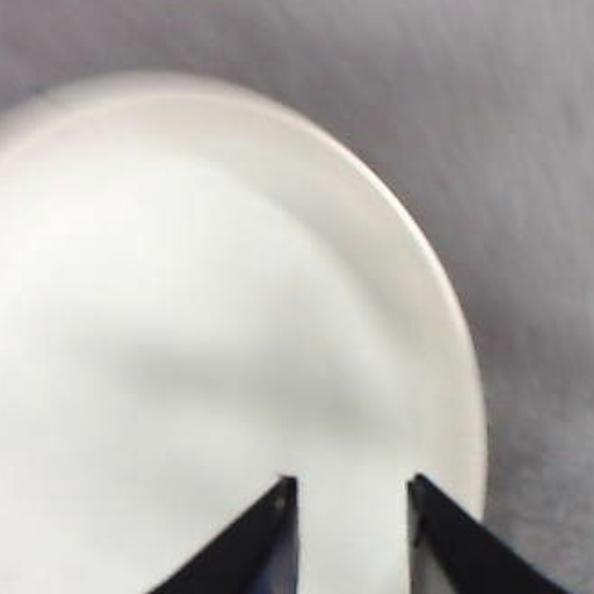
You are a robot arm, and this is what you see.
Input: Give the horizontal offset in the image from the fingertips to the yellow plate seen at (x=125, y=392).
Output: 72 mm to the left
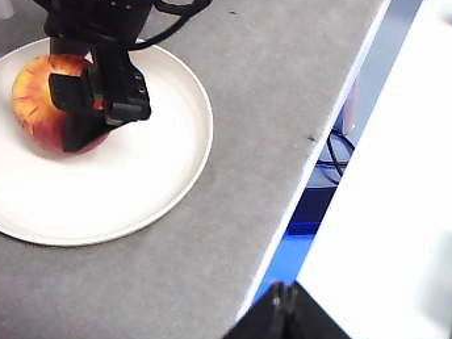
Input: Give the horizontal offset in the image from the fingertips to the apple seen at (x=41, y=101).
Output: 180 mm to the left
